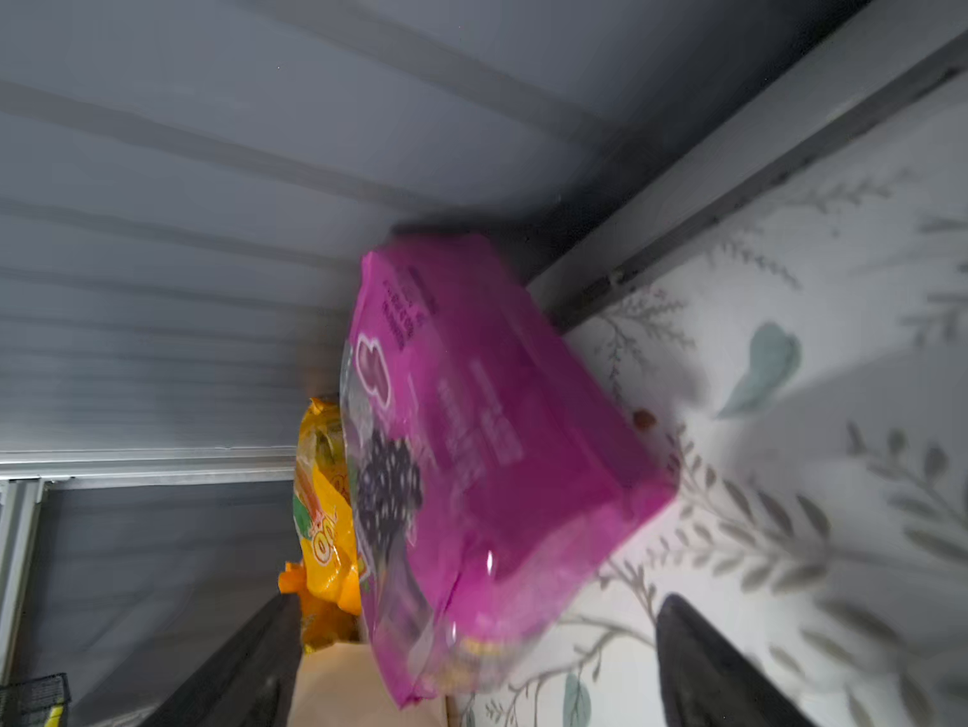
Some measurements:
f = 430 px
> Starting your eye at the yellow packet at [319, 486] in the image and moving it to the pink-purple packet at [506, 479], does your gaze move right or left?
Right.
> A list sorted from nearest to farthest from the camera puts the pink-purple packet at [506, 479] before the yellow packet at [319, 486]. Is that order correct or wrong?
Correct.
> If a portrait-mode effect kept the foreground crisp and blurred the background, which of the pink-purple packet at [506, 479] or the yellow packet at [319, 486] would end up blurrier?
The yellow packet.
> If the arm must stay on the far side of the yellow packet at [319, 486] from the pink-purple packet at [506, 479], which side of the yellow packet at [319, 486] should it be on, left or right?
Left.
